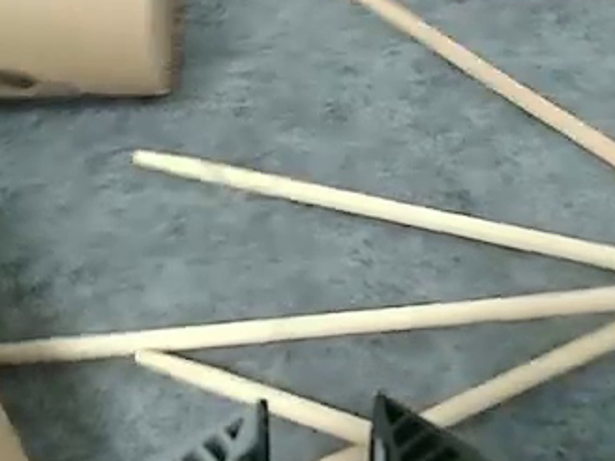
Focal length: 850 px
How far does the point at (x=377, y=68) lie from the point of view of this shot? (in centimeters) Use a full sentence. The camera's distance to the point at (x=377, y=68) comes out to 24.4 centimeters.
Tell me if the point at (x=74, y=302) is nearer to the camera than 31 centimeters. Yes.
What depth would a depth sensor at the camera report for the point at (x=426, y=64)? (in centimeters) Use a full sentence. The distance from the camera to the point at (x=426, y=64) is 24.4 centimeters.
